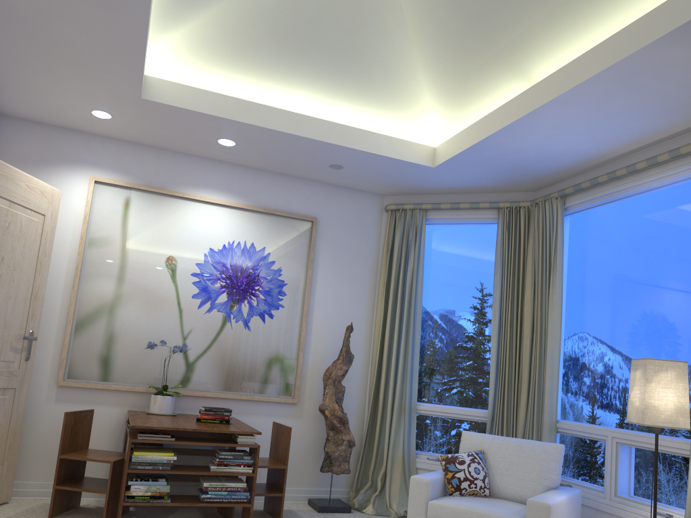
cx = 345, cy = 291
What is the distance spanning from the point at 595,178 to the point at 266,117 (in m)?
2.15

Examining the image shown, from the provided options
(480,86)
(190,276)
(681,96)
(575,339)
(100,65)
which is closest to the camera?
(681,96)

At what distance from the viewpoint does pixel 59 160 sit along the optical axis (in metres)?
4.14

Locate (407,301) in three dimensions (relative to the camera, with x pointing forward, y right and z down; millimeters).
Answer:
(4712, 487, 79)

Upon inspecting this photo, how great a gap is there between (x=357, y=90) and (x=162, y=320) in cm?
210

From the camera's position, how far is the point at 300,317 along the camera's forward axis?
4.65m

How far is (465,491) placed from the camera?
3.46 m

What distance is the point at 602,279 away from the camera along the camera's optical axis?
3.90 metres

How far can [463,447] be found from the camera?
12.3ft

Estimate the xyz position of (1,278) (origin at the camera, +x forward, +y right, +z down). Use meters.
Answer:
(3.51, -2.02, -0.08)

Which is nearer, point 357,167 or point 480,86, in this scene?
point 480,86

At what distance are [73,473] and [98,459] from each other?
334 millimetres

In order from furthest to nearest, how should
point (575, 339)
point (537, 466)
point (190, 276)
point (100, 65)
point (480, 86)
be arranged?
point (190, 276) → point (575, 339) → point (480, 86) → point (537, 466) → point (100, 65)

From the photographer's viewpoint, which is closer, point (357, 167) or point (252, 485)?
point (252, 485)

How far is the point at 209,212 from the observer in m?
4.47

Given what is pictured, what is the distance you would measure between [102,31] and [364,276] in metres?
2.67

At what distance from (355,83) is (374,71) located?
0.15 m

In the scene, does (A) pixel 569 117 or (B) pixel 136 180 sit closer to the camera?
(A) pixel 569 117

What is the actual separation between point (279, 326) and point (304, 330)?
0.65 ft

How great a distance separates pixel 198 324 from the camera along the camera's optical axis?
4366 millimetres

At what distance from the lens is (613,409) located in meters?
3.67

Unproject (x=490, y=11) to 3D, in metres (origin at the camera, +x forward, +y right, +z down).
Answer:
(3.20, 0.78, -1.50)

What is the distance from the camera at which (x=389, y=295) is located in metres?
4.84
